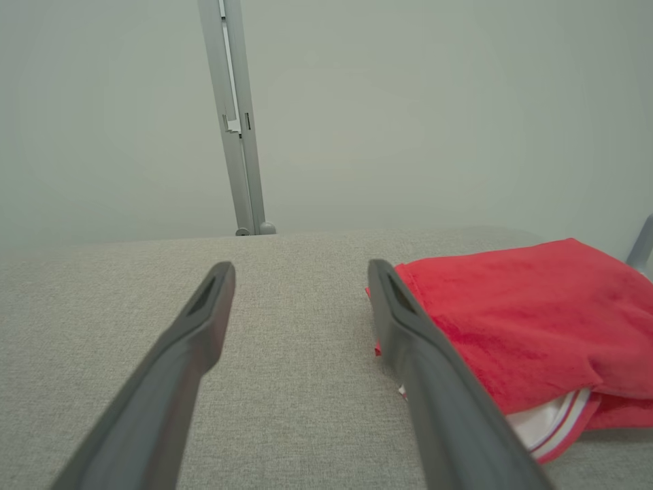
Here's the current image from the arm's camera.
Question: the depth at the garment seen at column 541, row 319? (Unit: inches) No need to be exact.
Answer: Estimated at 10 in.

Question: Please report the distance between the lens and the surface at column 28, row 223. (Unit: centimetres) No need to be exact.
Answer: Its depth is about 78 cm.

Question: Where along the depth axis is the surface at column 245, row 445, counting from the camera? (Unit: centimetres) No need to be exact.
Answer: Close to 23 cm.

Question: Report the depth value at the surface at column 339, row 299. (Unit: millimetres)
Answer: Roughly 362 mm from the viewpoint.

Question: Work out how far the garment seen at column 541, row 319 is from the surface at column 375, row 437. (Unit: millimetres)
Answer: Close to 141 mm.

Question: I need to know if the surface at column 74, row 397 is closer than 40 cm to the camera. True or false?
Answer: True

